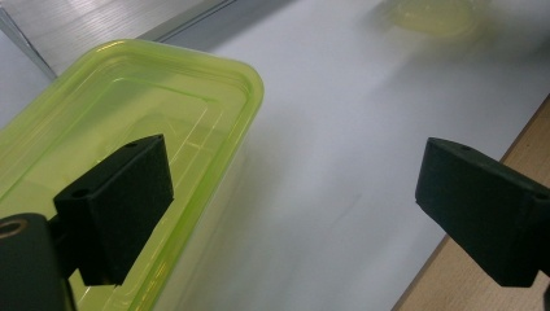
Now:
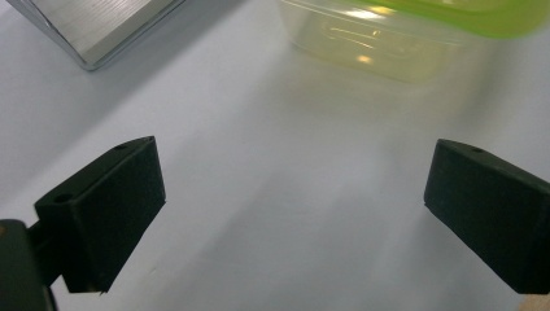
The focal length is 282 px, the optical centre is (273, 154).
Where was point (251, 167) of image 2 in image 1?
hidden
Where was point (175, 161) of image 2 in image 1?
hidden
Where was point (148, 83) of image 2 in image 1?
[120, 110]
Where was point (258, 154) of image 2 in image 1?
hidden
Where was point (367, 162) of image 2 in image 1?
[298, 192]
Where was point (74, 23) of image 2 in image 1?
[57, 50]
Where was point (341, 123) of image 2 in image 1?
[281, 159]
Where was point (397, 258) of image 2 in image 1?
[312, 269]
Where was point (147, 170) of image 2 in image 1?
on the gripper
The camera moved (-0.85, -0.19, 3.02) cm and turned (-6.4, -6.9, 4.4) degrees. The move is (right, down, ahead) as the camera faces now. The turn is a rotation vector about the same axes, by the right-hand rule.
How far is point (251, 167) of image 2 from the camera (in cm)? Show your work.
Same point in image 1: hidden, so can't triangulate
Depth by eye ≈ 13.7 cm
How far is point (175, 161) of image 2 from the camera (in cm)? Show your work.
Same point in image 1: hidden, so can't triangulate
Depth by eye ≈ 14.7 cm
